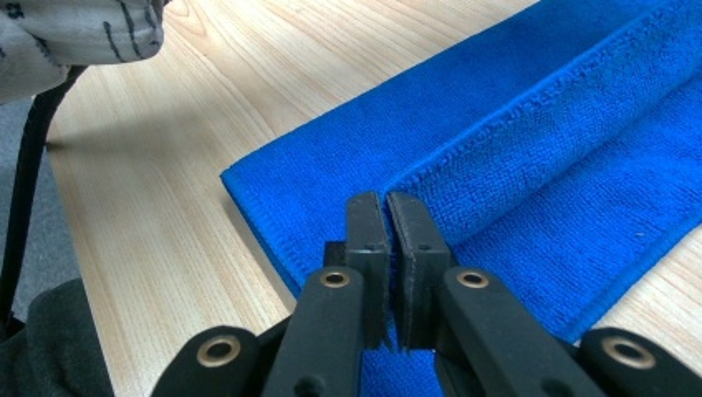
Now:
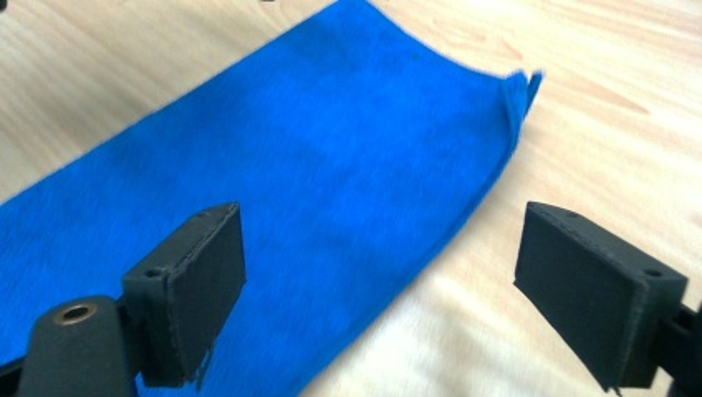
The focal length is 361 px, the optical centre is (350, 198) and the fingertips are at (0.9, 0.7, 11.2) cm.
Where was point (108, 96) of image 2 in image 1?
[418, 38]
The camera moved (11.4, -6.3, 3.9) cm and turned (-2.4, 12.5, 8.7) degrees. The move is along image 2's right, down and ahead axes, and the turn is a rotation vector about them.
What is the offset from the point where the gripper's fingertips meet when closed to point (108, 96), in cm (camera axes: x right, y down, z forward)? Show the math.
Same point in image 1: (418, 38)
Lens distortion: small
With the camera's turn undone = (418, 38) rotated by (2.4, -12.5, -8.7) degrees = (313, 19)
Parallax in x = 313 - 108 = 205 px
Pixels from centre = 313 - 350 = -37 px
Depth = (focal length * move right - pixels from centre * move ahead) / parallax = (361 * 11.4 - (-37) * 3.9) / 205 = (4115.4 - (-144.3)) / 205 = 4259.7 / 205 = 20.8 cm
Right of the camera ≈ -14.1 cm
Down from the camera ≈ -5.9 cm
Offset = (right, down, depth) - fingertips = (-14.1, -5.9, 20.8) - (0.9, 0.7, 11.2) = (-15.0, -6.6, 9.6) cm
Is that point where the fingertips would close? no
